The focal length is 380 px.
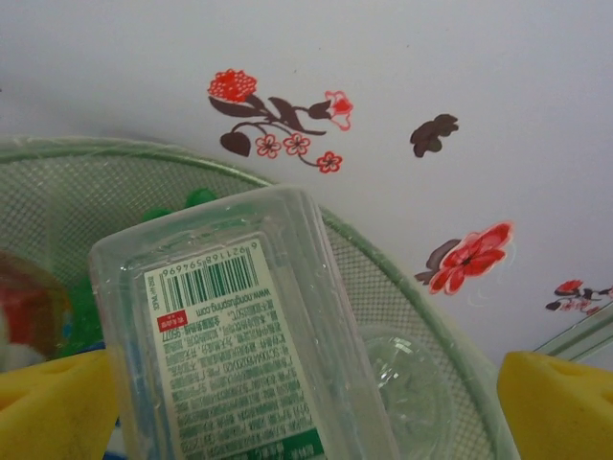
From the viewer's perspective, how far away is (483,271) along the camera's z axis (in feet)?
1.442

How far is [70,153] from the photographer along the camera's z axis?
166mm

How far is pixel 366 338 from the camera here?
0.747 feet

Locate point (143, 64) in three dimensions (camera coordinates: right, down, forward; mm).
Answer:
(-108, -109, 247)

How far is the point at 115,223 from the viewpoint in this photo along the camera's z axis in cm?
20.7

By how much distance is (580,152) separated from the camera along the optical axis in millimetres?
338

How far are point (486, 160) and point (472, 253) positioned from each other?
12.3 centimetres

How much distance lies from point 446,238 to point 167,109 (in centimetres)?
29.2

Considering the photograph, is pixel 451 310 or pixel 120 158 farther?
pixel 451 310

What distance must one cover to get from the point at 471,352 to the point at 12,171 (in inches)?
8.75

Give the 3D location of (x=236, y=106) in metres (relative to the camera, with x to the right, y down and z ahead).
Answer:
(-0.051, -0.090, 0.274)

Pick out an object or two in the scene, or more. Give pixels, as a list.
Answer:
- clear plastic bottle (239, 316)

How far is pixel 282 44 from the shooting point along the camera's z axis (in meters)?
0.249

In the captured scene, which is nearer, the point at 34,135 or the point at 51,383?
the point at 51,383

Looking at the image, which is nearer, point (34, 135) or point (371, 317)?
point (371, 317)

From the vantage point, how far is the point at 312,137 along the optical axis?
0.298 metres

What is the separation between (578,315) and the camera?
0.533m

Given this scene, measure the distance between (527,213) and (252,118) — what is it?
0.293m
